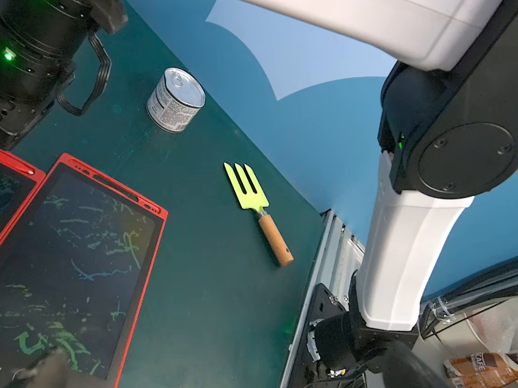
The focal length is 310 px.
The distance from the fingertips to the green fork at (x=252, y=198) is 17 inches.
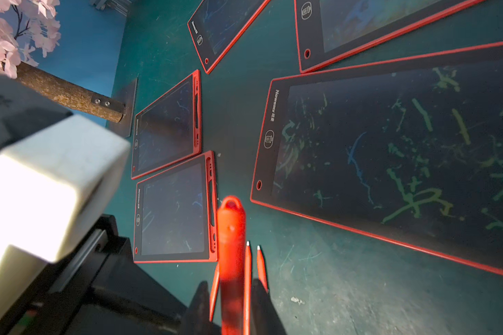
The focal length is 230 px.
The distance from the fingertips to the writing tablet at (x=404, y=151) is 7 inches.
